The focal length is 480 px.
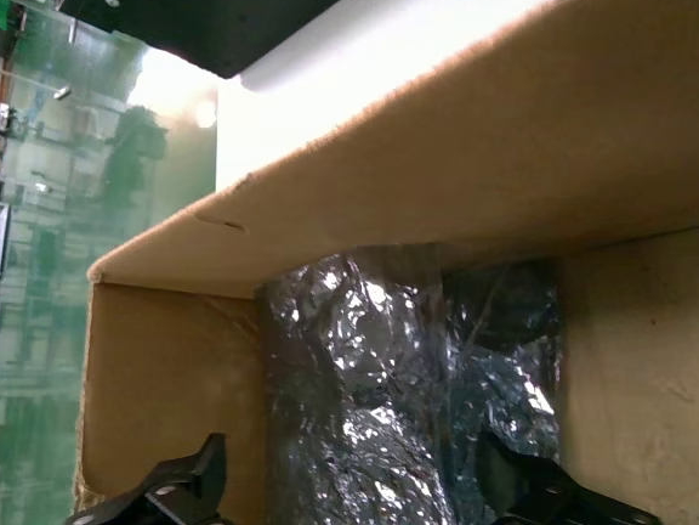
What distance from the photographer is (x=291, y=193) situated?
0.149m

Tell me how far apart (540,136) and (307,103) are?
309mm

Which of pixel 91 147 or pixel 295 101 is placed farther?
pixel 91 147

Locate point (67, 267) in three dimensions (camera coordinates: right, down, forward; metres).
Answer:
(-2.133, 0.041, 3.508)

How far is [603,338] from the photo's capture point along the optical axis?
8.48 inches

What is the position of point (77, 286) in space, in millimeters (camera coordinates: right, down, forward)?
(-1924, 167, 3282)

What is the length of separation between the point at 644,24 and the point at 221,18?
1.308ft

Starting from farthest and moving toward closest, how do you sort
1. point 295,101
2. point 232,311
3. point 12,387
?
point 12,387
point 295,101
point 232,311

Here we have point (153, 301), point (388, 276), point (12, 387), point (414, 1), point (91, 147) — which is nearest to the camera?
point (388, 276)

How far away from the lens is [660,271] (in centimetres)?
20.4

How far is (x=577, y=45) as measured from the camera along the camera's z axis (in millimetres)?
88

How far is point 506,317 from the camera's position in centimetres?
23.2

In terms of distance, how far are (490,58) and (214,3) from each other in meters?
0.371

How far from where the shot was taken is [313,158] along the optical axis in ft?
0.417

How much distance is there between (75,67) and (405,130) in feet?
16.668

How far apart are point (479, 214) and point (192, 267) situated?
0.135 meters

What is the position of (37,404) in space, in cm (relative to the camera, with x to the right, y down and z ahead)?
(-237.7, 107.6, 351.3)

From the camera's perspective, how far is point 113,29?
41.1 centimetres

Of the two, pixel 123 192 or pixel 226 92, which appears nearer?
pixel 226 92

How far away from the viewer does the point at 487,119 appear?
0.366ft

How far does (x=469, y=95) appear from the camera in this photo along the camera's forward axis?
4.01 inches

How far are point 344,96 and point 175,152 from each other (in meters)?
2.302

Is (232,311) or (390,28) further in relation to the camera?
(390,28)
